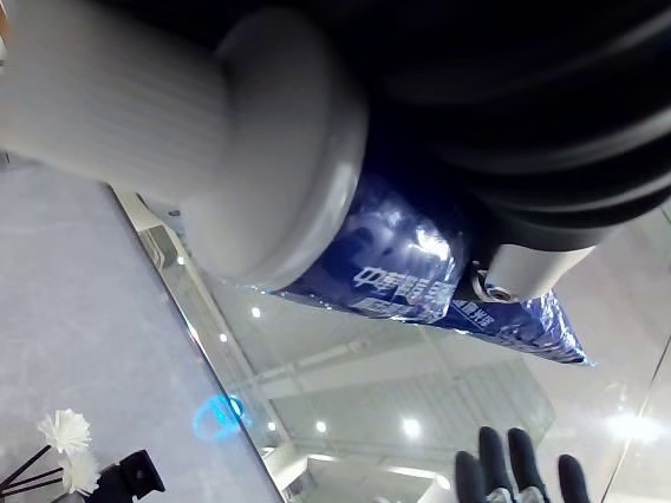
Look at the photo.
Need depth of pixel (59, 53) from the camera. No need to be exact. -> around 5 cm
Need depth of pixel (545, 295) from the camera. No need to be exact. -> around 11 cm
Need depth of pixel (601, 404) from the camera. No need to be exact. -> around 87 cm
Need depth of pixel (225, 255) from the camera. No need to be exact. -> around 6 cm
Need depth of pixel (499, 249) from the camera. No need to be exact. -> around 9 cm
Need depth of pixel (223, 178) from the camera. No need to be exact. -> around 6 cm
